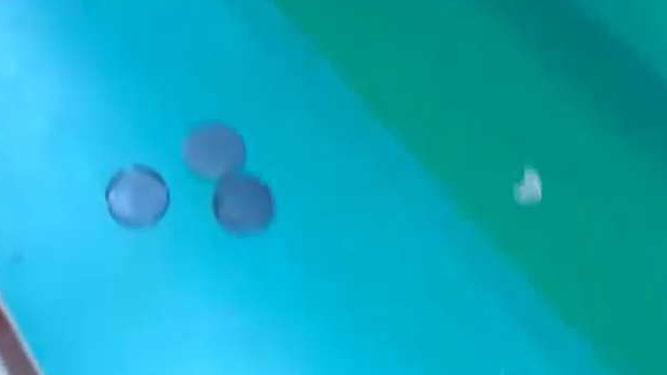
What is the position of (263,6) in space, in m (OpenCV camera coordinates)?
(-0.081, -0.206, 0.789)

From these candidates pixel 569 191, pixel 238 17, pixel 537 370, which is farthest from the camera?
pixel 569 191

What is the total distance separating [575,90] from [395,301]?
0.334 meters

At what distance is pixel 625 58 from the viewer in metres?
0.863

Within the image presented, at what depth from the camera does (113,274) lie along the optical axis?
0.839 m

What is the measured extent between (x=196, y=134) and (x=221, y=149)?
0.090 ft

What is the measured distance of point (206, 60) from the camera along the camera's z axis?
2.636ft

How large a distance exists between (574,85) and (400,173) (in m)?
0.234

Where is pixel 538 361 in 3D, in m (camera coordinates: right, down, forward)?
(0.186, 0.161, 0.709)

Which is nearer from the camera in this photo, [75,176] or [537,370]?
[537,370]

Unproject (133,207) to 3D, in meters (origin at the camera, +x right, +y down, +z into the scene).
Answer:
(-0.161, 0.016, 0.550)

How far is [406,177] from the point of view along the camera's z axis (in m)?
0.820

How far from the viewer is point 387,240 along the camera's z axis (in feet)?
2.597

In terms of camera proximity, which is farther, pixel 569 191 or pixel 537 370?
pixel 569 191

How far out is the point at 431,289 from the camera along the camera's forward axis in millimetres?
795

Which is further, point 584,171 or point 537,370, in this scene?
point 584,171

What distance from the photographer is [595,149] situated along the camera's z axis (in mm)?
863

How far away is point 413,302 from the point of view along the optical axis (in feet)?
2.531

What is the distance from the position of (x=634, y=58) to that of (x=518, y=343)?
36.0cm

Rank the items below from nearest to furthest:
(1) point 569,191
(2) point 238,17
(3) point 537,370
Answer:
(3) point 537,370 → (2) point 238,17 → (1) point 569,191

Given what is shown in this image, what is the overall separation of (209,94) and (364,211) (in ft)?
0.722

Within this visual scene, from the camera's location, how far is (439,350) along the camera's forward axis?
0.746 meters

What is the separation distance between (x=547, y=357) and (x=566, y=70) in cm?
35.1
